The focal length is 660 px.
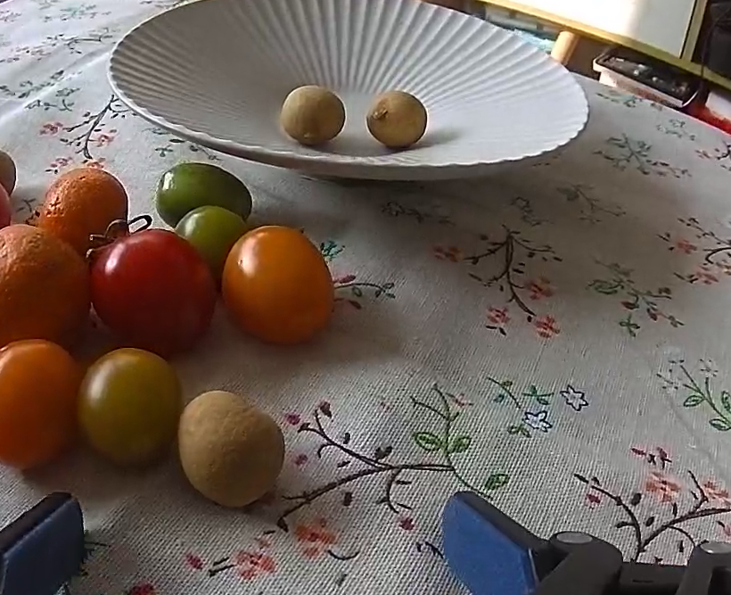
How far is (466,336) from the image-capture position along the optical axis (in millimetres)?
204

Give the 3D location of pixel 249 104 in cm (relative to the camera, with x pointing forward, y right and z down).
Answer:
(29.1, -5.1, -8.8)

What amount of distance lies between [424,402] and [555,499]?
4.5cm

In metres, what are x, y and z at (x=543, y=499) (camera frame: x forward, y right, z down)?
(0.162, 0.047, 0.051)

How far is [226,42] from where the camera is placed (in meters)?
0.309

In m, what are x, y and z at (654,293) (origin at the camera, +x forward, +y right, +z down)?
(0.237, 0.111, -0.003)

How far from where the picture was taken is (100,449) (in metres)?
0.147

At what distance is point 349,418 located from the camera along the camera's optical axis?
0.570 feet

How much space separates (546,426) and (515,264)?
7.1cm

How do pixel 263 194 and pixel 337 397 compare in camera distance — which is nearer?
pixel 337 397

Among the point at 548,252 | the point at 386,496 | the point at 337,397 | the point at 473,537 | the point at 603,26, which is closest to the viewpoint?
the point at 473,537

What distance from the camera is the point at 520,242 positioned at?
245 mm

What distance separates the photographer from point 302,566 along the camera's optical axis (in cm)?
14.1

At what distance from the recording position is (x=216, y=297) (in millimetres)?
188

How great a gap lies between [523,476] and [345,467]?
48 mm

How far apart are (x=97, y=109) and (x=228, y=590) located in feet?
0.800

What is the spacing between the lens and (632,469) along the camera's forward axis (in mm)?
171

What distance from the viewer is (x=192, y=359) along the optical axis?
0.184m

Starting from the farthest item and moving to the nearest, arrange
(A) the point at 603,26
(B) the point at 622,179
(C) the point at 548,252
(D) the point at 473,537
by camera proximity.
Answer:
1. (A) the point at 603,26
2. (B) the point at 622,179
3. (C) the point at 548,252
4. (D) the point at 473,537

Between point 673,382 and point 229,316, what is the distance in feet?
0.473

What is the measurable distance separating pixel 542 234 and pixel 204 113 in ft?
0.466

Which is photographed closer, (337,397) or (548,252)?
(337,397)

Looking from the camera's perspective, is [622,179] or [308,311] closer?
[308,311]
